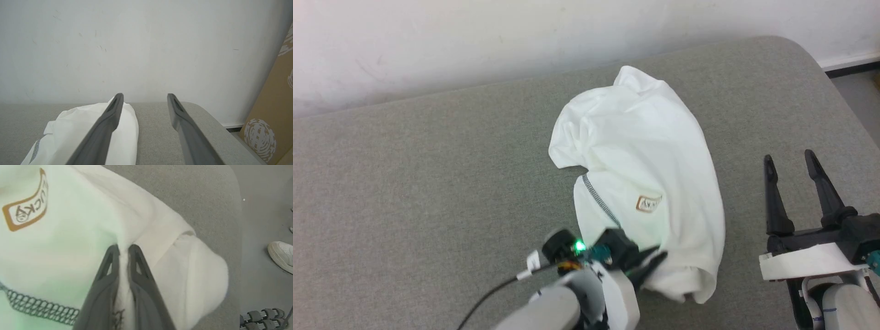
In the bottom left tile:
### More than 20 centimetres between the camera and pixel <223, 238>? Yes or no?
Yes.

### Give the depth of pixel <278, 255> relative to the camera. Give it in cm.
88.2 centimetres.

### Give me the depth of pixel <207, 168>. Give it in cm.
33.0 centimetres.

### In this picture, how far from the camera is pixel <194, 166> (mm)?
324 millimetres.

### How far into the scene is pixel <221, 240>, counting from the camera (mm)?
247 millimetres.

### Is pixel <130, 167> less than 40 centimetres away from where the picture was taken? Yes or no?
Yes.

